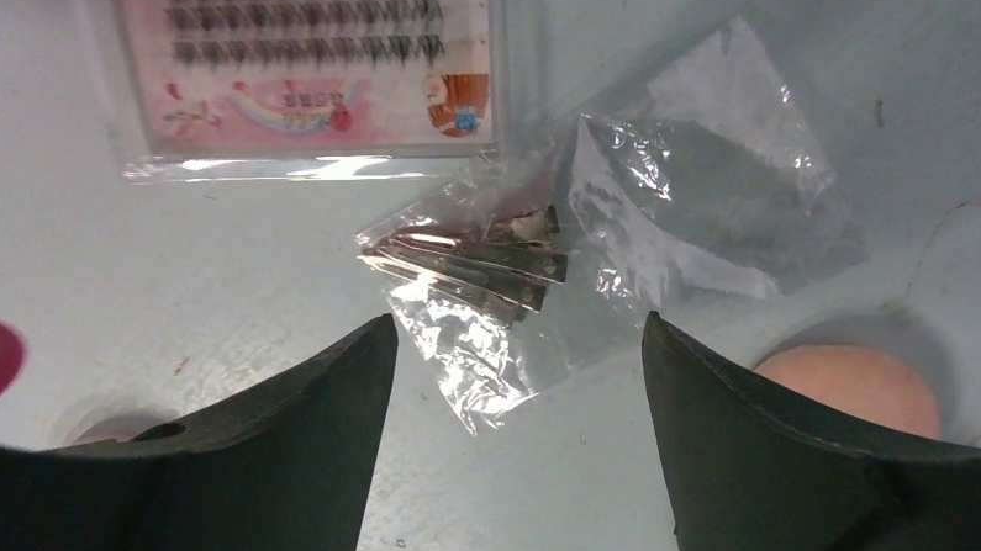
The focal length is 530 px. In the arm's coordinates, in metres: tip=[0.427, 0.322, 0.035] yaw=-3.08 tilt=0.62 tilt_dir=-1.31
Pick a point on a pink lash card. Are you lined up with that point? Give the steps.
Pink lash card: pixel (316, 58)
Where the gripper would land, going straight down: (524, 308)
Offset right in the picture ≈ -0.059 m
Offset up in the picture ≈ 0.073 m
Picture right, in the arm's axes = (cos(yaw), sin(yaw)) = (cos(-3.08), sin(-3.08)) = (-0.998, -0.062)
Picture up, in the arm's axes = (-sin(yaw), cos(yaw)) = (0.062, -0.998)
Move = offset right · picture right + offset up · picture up = -0.059 · (-0.998, -0.062) + 0.073 · (0.062, -0.998) = (0.063, -0.069) m
Target = tip + move = (0.427, 0.322) + (0.063, -0.069) = (0.490, 0.253) m
Distance to move = √(0.063² + (-0.069)²) = 0.093 m
Lined up (within 0.02 m)? 0.093 ≥ 0.02, so no
